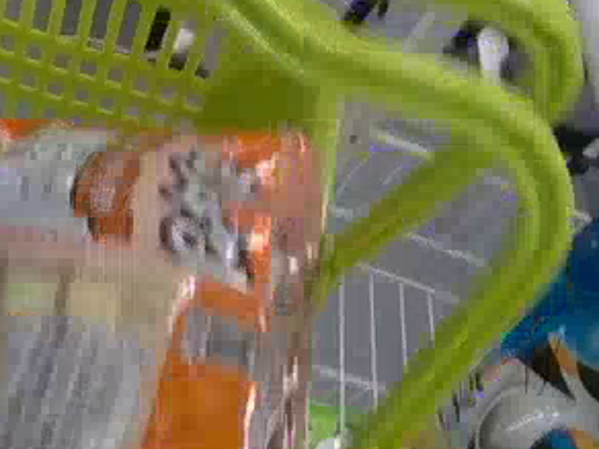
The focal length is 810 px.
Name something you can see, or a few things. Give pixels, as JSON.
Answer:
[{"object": "orange bag", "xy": [224, 435]}]

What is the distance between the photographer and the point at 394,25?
2.208 meters

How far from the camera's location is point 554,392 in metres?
0.429

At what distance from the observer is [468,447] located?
1.465 ft

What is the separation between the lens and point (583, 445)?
40.4 cm

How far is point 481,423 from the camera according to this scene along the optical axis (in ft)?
1.466
